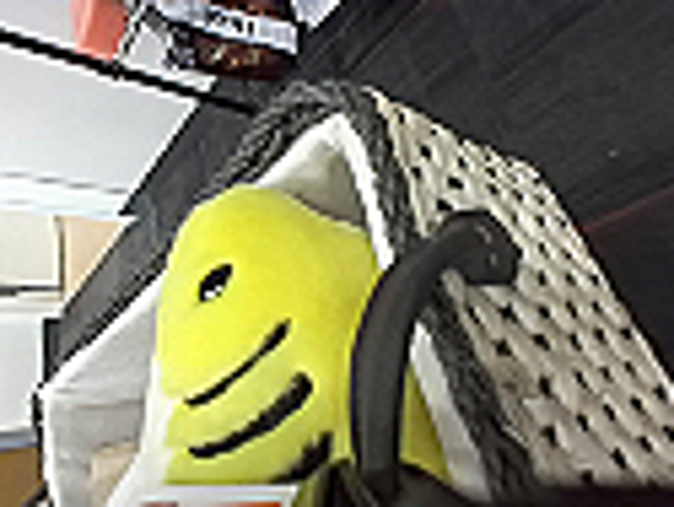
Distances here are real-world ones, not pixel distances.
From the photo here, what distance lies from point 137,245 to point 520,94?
185.0 cm

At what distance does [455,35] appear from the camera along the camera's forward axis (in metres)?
1.02

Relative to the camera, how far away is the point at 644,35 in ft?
2.56

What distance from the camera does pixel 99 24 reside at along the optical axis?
33.15 inches

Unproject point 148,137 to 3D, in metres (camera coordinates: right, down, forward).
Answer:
(-0.738, -0.454, 1.773)

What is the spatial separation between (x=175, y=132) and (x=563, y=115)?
140.7cm

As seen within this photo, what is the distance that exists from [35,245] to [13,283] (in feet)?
0.97

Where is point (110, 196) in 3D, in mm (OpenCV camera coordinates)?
(-1027, -258, 2035)

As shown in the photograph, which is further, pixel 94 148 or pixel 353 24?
pixel 94 148

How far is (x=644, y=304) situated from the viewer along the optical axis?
757 mm

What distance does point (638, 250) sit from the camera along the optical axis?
769 mm

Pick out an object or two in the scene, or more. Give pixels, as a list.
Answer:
- yellow toy [250, 337]

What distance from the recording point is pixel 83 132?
165.9 cm

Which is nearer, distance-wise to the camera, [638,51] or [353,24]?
[638,51]

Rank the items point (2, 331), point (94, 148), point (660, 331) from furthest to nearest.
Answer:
point (2, 331) > point (94, 148) > point (660, 331)

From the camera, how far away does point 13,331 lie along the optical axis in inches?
115.00

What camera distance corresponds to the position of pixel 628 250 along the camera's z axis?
2.556ft

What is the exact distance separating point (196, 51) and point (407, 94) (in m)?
0.48
